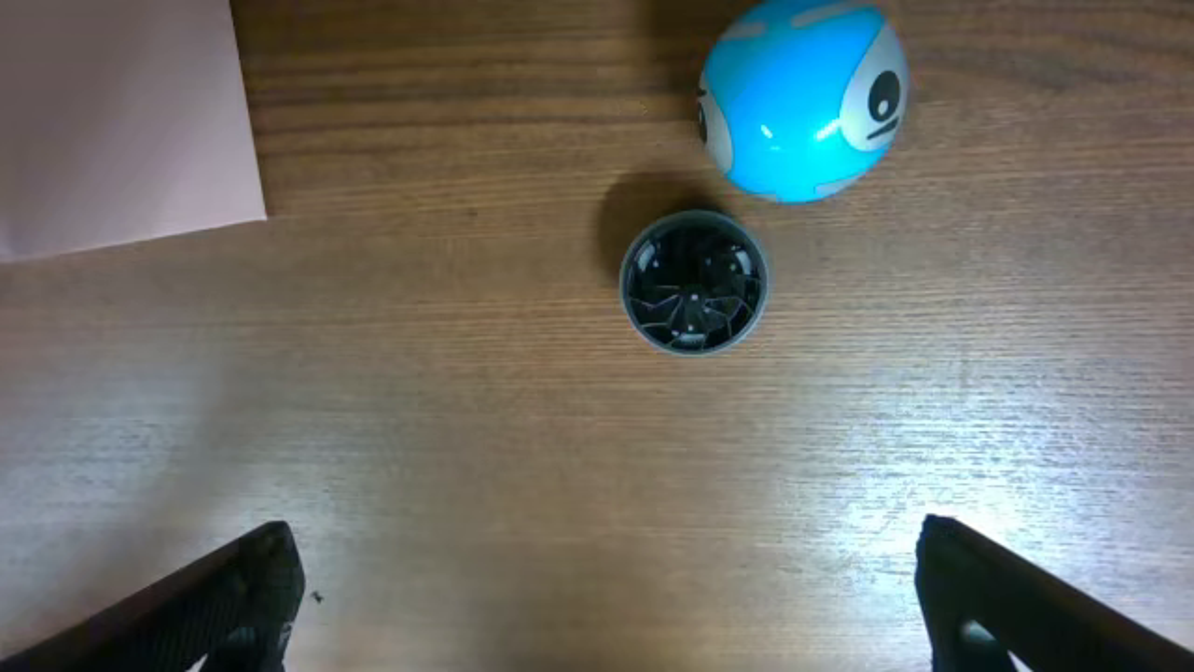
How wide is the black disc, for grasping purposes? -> The black disc measures 2.0 inches across.
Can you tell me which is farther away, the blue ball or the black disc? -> Of the two, the blue ball and the black disc, the farther is the black disc.
